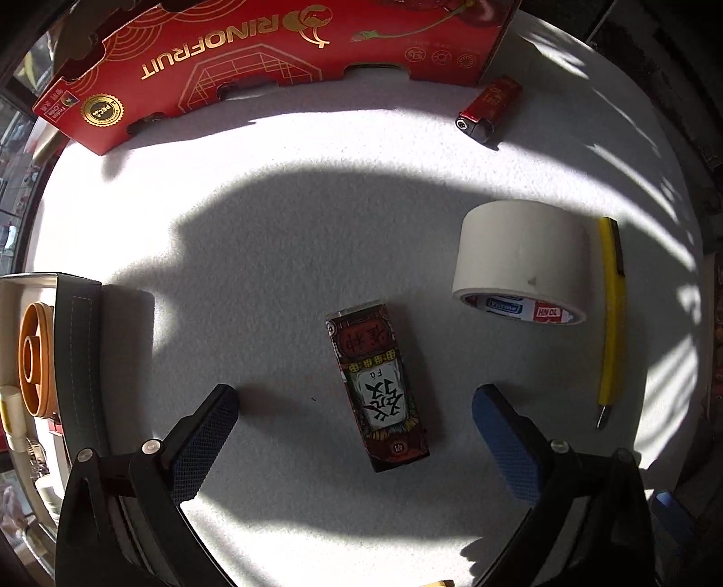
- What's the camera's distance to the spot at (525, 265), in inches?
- 2.6 inches
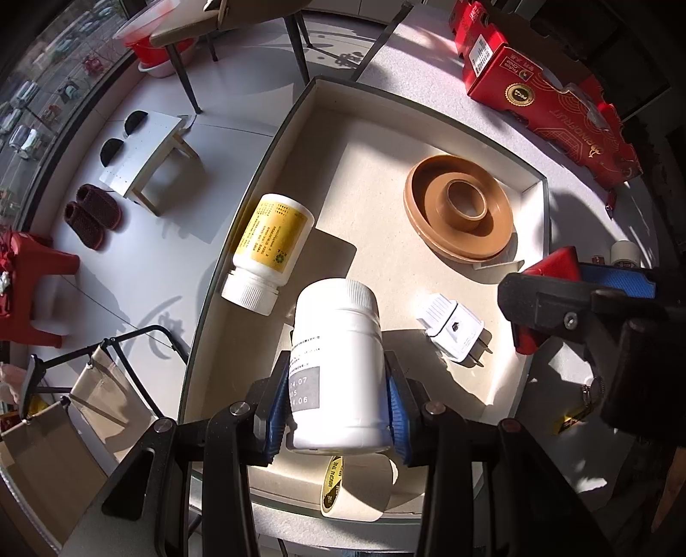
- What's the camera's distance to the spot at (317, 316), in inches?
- 4.0 inches
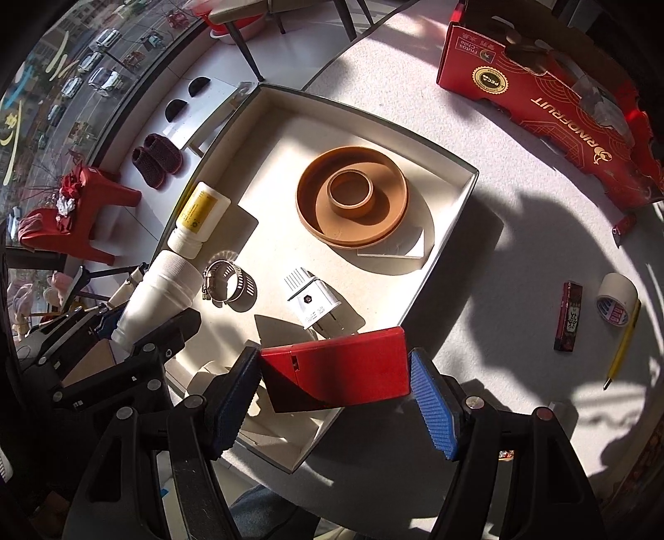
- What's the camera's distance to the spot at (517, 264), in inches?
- 7.1 inches
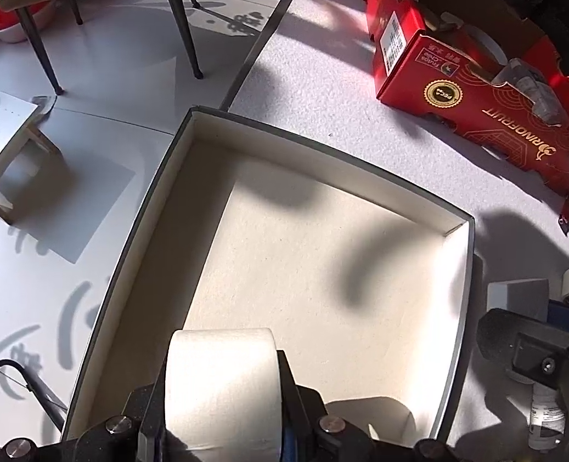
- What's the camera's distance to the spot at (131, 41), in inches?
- 36.2 inches
